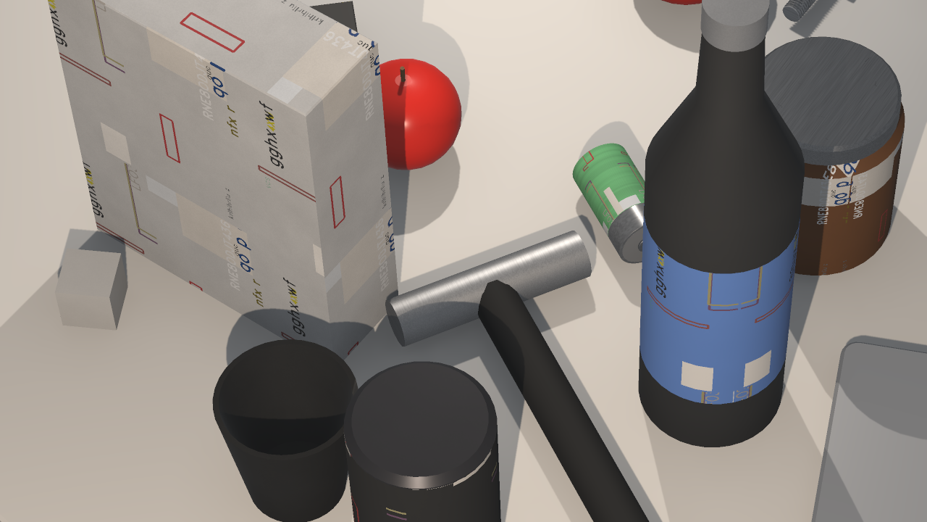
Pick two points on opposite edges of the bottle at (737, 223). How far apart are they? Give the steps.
Actual size ≈ 7.5 cm
Opposite edges: (643, 220), (798, 225)
Size in the image = √((798 − 643)² + (225 − 220)²) = 155 px
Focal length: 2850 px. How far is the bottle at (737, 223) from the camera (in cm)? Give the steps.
Depth = focal length × actual size / size in the image = 2850 × 7.5 / 155 = 137.9 cm
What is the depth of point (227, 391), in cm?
143.3
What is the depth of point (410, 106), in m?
1.560
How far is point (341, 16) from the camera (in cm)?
164.8
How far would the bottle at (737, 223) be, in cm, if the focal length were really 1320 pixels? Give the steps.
Depth = focal length × actual size / size in the image = 1320 × 7.5 / 155 = 63.9 cm
